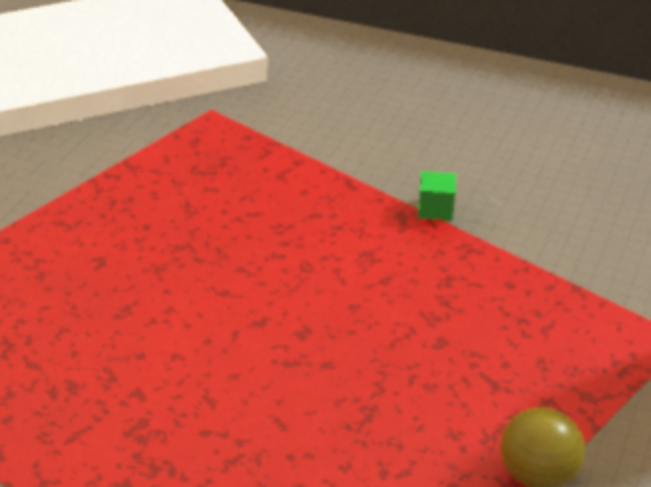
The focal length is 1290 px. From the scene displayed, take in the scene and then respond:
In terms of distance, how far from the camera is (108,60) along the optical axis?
1019 millimetres

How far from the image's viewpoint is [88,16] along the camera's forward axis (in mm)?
1077

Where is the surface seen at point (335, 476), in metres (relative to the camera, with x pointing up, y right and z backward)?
(-0.126, 0.004, -0.712)

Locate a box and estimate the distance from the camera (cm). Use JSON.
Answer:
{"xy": [104, 56], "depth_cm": 102.4}

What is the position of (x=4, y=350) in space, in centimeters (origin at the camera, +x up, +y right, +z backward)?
(-6.6, -19.6, -77.9)

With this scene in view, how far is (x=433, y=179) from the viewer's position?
89.7cm

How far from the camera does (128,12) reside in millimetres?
1084

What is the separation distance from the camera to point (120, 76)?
3.278 feet

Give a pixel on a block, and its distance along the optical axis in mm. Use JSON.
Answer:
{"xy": [436, 195], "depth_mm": 888}

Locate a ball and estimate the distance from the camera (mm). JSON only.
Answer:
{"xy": [542, 448], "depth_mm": 685}

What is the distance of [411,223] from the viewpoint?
2.939 feet

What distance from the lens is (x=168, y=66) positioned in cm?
101.3

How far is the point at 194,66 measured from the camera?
1014 mm
